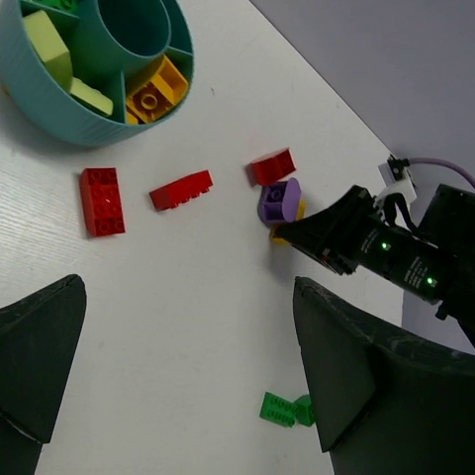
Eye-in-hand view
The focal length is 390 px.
If the camera's view of one object were obstructed by the other after lining them up, which would be getting obstructed, the yellow brick at 47,42 or the purple brick at 280,197? Answer: The purple brick
If the image were rotated by 180 degrees, would the green brick at 280,411 lie to the right or left of the yellow brick at 47,42? Answer: Left
In a photo editor, should I drag the green brick at 280,411 right or left to bring it horizontally closer to the yellow brick at 47,42? Answer: Left
Trimming the image upward from its lower edge, which of the green brick at 280,411 or the yellow brick at 47,42 is the last to be trimmed off? Answer: The yellow brick
If the gripper slid straight sideways into the purple brick at 280,197, which side of the purple brick at 280,197, as the camera sees it, would not take the hit, left or right? Answer: Right
